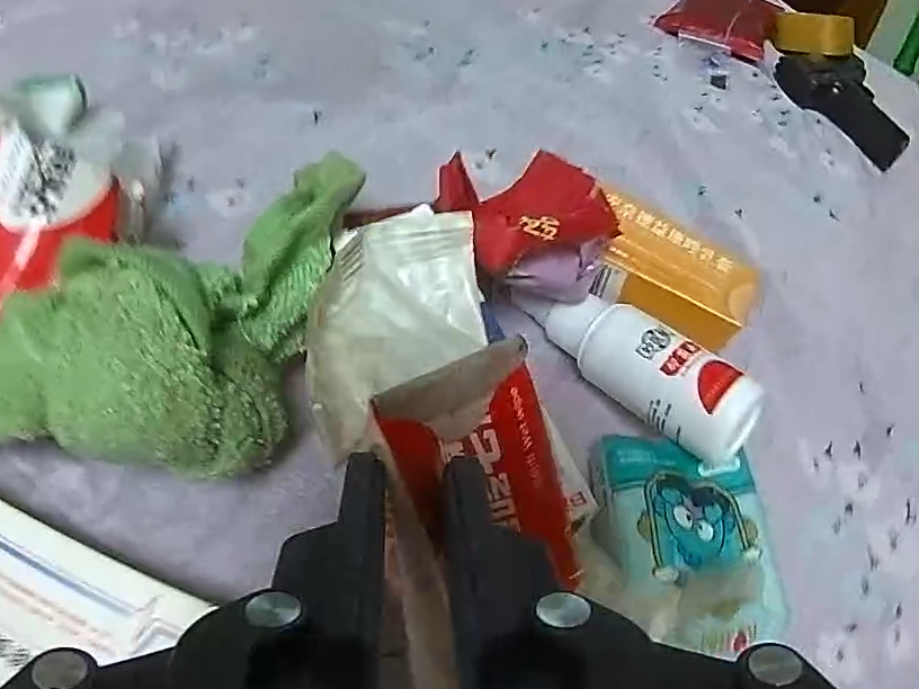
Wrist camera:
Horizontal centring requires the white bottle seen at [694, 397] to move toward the left.
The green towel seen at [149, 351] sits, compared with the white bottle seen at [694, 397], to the left in the photo.
